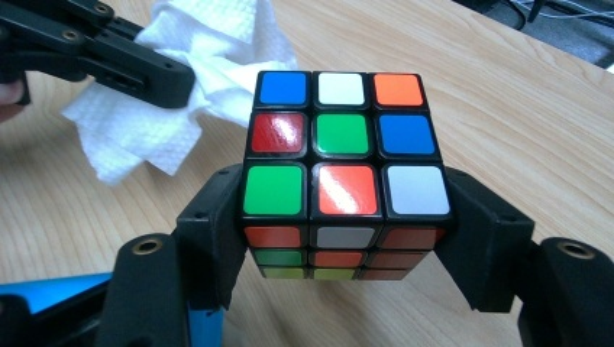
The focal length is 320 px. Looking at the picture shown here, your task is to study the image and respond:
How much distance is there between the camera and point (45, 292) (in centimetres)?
9.3

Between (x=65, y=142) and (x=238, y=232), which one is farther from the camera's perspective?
(x=65, y=142)

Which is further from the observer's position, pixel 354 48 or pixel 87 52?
pixel 354 48

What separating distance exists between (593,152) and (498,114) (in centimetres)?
6.2

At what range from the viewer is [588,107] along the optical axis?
0.24 m

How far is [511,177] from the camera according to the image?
20.1 centimetres

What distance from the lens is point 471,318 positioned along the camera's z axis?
0.15 m

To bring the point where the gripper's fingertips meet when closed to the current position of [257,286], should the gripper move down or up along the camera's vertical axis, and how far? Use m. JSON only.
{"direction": "down", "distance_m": 0.053}

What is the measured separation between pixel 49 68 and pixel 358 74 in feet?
0.40

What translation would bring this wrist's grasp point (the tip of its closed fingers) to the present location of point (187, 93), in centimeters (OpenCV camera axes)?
(-6.3, -4.3, 3.0)

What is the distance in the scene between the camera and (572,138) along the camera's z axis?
21.9 centimetres

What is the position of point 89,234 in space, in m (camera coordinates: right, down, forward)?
(-0.127, 0.036, 0.182)

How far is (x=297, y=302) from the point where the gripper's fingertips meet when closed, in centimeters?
7.6

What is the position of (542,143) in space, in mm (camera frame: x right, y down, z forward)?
(163, -20, 216)

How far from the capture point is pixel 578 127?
0.23 meters

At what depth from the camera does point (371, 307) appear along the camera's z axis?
0.16 metres

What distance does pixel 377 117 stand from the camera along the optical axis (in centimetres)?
8.6

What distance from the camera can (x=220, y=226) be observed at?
0.06 meters

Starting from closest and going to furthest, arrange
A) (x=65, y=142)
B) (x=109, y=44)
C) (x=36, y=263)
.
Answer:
(x=109, y=44)
(x=36, y=263)
(x=65, y=142)

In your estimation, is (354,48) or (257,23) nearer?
(257,23)

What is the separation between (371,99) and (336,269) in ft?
0.17

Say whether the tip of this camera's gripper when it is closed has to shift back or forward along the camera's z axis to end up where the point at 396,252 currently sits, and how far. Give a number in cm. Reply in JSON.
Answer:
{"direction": "back", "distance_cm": 2.7}

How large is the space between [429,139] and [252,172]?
1.82 inches

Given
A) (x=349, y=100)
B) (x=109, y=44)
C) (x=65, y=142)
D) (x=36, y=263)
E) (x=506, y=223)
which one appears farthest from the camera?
(x=65, y=142)

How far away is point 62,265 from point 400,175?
0.624 ft

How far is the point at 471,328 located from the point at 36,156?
0.29 m

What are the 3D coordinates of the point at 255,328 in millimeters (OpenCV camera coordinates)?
(-25, 75, 151)
